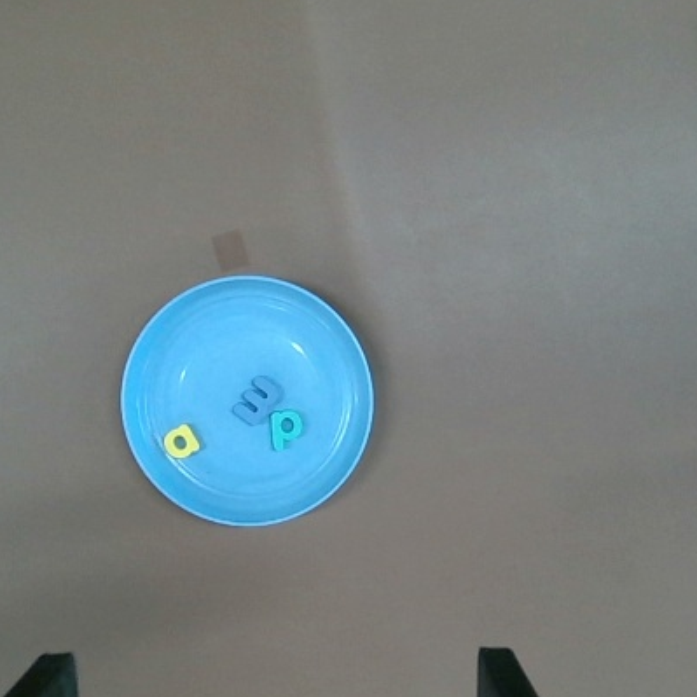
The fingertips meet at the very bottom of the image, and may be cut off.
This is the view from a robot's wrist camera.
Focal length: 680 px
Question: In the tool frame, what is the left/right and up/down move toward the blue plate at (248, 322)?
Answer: Left: 2.0 inches, then up: 3.8 inches.

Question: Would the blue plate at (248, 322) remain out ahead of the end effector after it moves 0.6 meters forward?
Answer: No.

